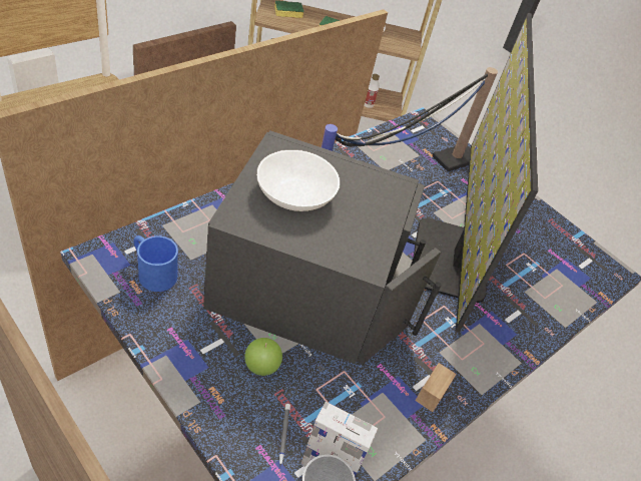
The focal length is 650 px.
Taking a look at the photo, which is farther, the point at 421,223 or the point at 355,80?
the point at 355,80

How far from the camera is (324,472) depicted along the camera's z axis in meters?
1.03

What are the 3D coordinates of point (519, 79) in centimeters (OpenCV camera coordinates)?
(38.2, -30.9, 124.0)

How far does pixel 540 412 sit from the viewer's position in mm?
2208

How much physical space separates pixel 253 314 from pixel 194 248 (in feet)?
0.77

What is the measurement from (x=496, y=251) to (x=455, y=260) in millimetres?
390

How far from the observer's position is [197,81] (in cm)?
155.8

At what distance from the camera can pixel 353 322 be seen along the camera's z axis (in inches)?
45.56

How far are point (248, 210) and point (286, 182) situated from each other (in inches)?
4.10

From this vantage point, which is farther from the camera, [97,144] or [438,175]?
[438,175]

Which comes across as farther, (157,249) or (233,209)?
(157,249)

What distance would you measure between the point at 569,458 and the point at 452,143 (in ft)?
3.69

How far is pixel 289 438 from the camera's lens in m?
1.12

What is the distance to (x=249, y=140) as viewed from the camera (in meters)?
1.83

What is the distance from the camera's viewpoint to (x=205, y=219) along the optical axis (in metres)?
1.43

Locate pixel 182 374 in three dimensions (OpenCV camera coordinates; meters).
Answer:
(-0.249, 0.241, 1.165)

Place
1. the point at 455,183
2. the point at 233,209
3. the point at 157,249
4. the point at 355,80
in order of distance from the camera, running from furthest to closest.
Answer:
the point at 355,80
the point at 455,183
the point at 157,249
the point at 233,209

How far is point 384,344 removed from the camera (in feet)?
4.14

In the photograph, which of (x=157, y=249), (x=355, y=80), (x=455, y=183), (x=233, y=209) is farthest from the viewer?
(x=355, y=80)

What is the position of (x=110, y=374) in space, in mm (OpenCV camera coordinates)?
(-662, 422, 2038)

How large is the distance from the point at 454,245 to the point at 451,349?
0.945ft

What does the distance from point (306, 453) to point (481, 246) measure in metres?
0.48

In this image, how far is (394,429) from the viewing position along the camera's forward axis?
116.1 cm
